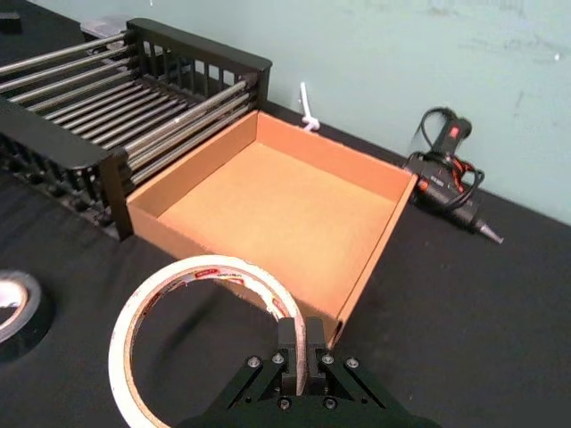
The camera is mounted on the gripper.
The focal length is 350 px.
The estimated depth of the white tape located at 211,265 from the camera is 19.4 cm.
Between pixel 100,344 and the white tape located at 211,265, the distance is 11.4 cm.
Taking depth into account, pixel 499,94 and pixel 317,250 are 25.8 cm apart.
